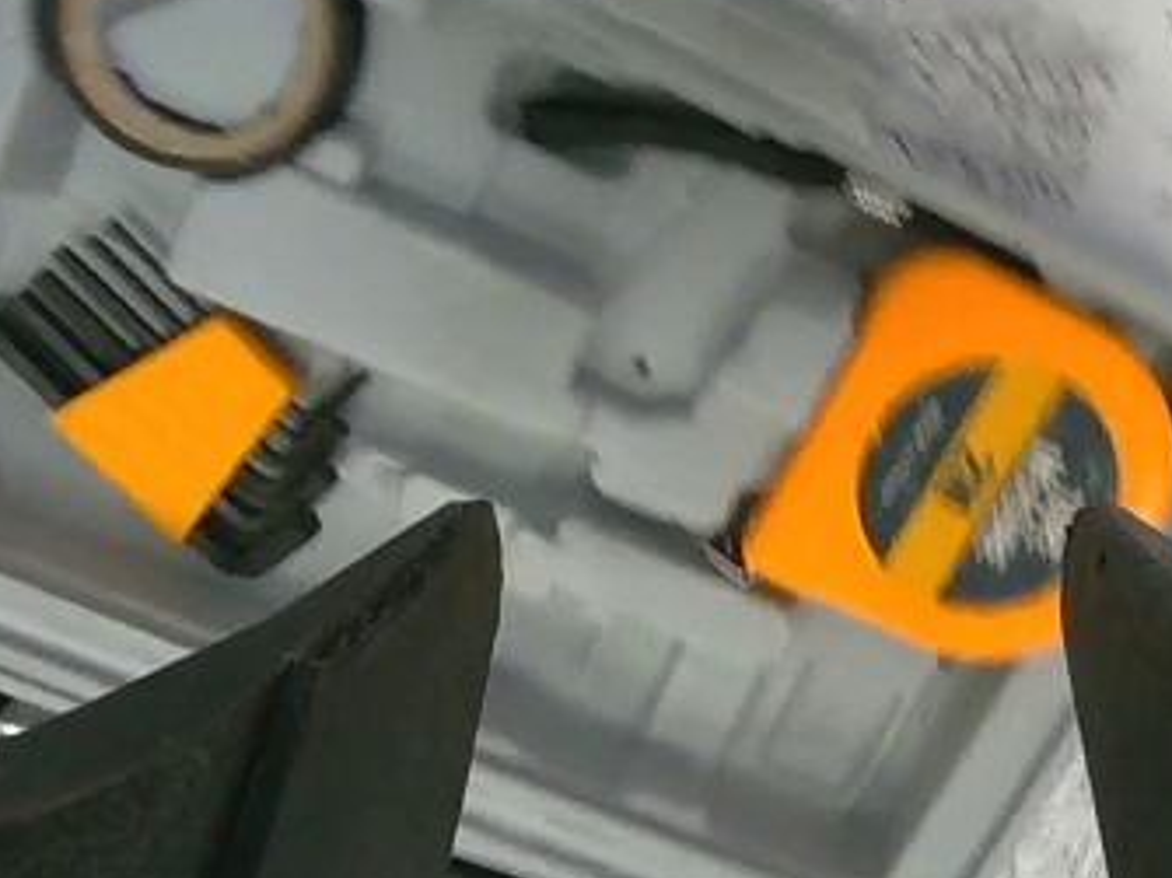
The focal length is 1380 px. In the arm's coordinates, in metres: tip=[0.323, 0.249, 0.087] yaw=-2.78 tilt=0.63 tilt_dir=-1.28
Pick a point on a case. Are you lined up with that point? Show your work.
Case: pixel (736, 767)
Where the gripper would land, going straight down: (758, 373)
Offset right in the picture ≈ -0.004 m
Offset up in the picture ≈ -0.079 m
Picture right, in the arm's axes = (cos(yaw), sin(yaw)) = (cos(-2.78), sin(-2.78)) = (-0.935, -0.354)
Picture up, in the arm's axes = (-sin(yaw), cos(yaw)) = (0.354, -0.935)
Move = offset right · picture right + offset up · picture up = -0.004 · (-0.935, -0.354) + (-0.079) · (0.354, -0.935) = (-0.024, 0.075) m
Target = tip + move = (0.323, 0.249) + (-0.024, 0.075) = (0.299, 0.324) m
Distance to move = √((-0.024)² + 0.075²) = 0.079 m
Lined up (within 0.02 m)? 0.079 ≥ 0.02, so no
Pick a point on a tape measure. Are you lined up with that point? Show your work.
Tape measure: pixel (991, 411)
Where the gripper would land, going straight down: (758, 373)
Offset right in the picture ≈ 0.036 m
Offset up in the picture ≈ -0.005 m
Picture right, in the arm's axes = (cos(yaw), sin(yaw)) = (cos(-2.78), sin(-2.78)) = (-0.935, -0.354)
Picture up, in the arm's axes = (-sin(yaw), cos(yaw)) = (0.354, -0.935)
Move = offset right · picture right + offset up · picture up = 0.036 · (-0.935, -0.354) + (-0.005) · (0.354, -0.935) = (-0.035, -0.008) m
Target = tip + move = (0.323, 0.249) + (-0.035, -0.008) = (0.288, 0.241) m
Distance to move = √((-0.035)² + (-0.008)²) = 0.036 m
Lined up (within 0.02 m)? 0.036 ≥ 0.02, so no
